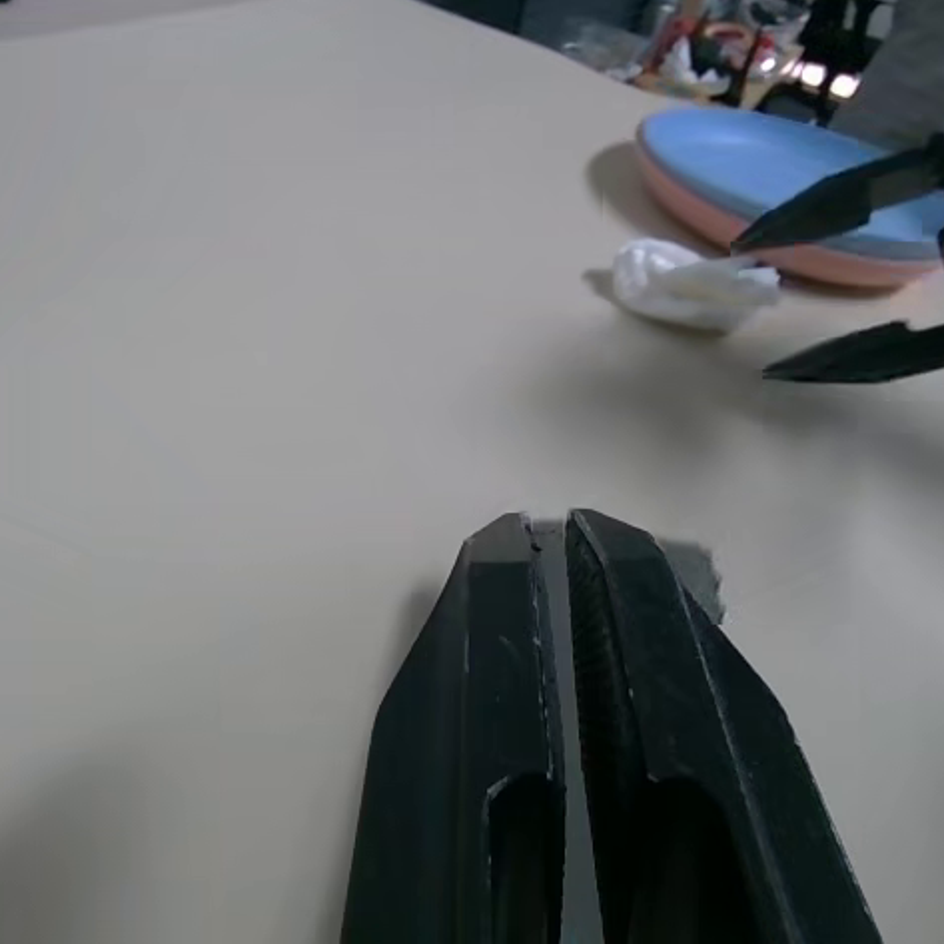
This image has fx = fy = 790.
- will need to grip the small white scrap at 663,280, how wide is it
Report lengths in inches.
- 1 inch
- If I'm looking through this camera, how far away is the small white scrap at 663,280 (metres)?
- 0.33 metres
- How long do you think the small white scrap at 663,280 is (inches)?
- 3 inches
